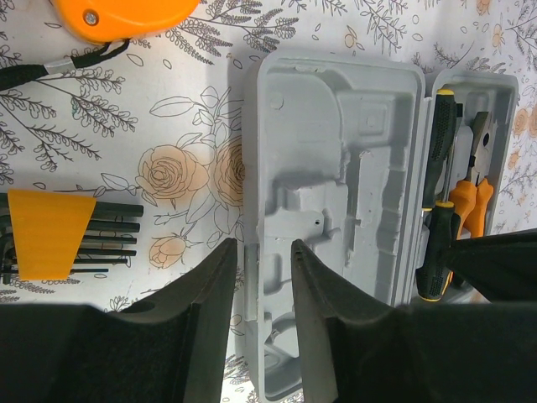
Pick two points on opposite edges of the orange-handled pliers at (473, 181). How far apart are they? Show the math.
Real span ≈ 9.5 cm
Opposite edges: (463, 227), (489, 113)
Apparent span = √((489 − 463)² + (227 − 113)²) = 117 px
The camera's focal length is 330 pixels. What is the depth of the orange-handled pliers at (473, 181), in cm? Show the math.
Depth = focal length × real span / apparent span = 330 × 9.5 / 117 = 26.8 cm
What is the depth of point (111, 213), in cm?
14.1
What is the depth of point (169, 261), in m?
0.165
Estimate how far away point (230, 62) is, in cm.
15.6
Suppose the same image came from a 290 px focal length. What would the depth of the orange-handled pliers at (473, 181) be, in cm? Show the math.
Depth = focal length × real span / apparent span = 290 × 9.5 / 117 = 23.5 cm
